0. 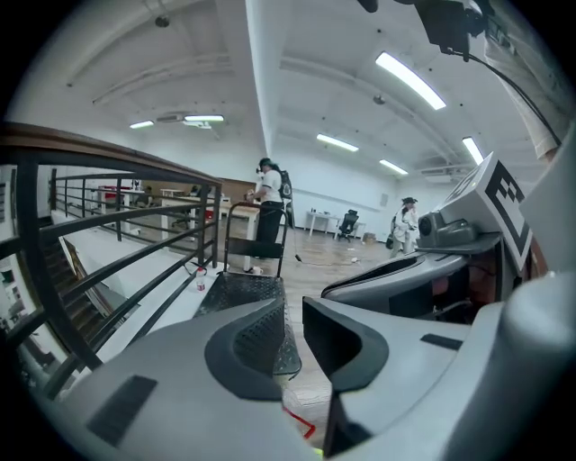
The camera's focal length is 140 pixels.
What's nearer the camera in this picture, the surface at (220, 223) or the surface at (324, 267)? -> surface at (324, 267)
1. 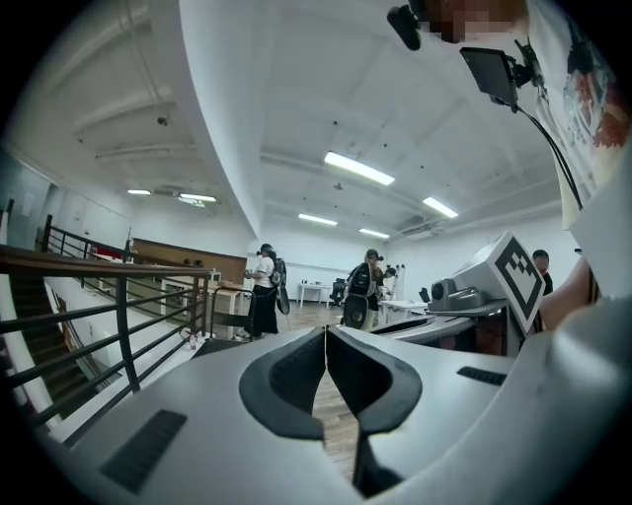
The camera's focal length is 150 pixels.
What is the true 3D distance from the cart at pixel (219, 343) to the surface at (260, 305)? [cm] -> 78
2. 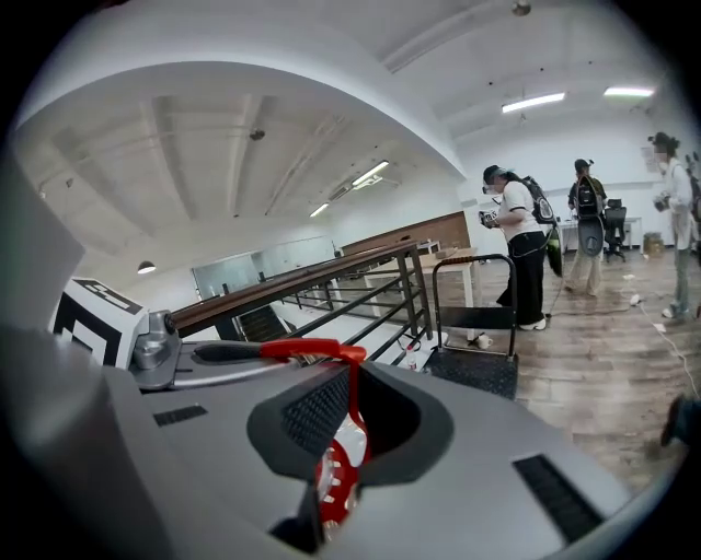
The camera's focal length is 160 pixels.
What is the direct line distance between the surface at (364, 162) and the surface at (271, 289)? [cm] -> 461
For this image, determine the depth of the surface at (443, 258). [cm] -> 149
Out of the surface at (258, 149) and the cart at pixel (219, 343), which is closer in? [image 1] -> cart at pixel (219, 343)
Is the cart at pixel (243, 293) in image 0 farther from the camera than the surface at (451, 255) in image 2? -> no
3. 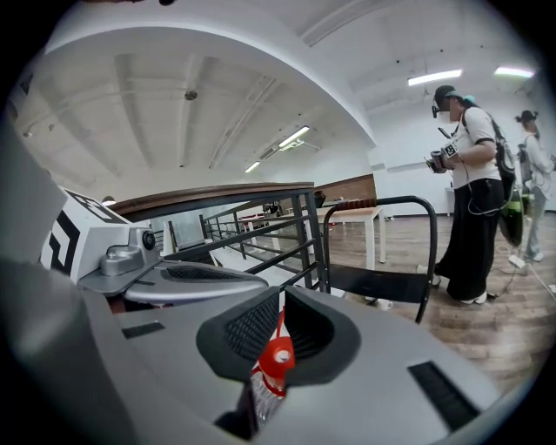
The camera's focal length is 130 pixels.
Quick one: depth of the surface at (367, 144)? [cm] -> 271
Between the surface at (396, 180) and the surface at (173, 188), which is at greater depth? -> surface at (173, 188)
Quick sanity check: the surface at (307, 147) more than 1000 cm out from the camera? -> no
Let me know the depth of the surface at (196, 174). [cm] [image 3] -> 515
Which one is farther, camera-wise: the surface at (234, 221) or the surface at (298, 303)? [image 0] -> surface at (234, 221)
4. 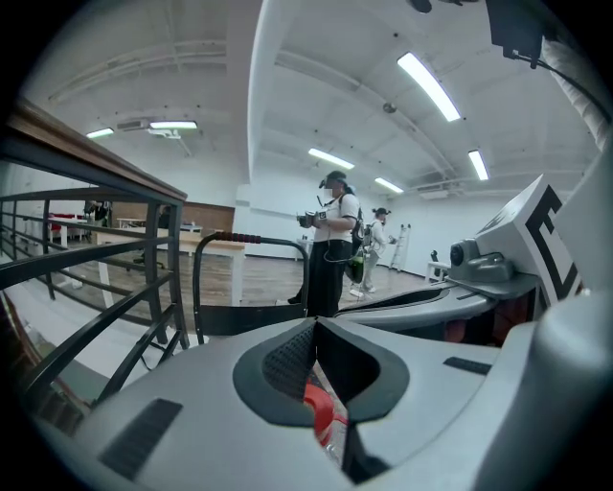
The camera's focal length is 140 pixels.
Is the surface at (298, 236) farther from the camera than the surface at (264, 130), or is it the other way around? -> surface at (298, 236)
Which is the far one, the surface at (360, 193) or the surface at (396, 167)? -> surface at (360, 193)
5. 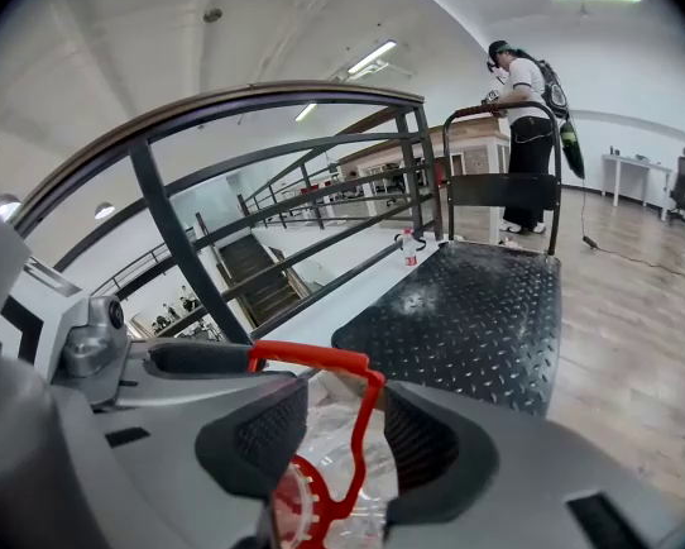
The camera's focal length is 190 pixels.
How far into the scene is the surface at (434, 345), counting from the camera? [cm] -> 46
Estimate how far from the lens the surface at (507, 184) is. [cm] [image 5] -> 62
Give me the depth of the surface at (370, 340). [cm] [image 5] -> 53
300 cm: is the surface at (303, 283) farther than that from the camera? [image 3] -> no
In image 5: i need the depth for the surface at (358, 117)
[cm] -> 455
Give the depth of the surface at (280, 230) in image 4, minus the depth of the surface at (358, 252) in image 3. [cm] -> 257
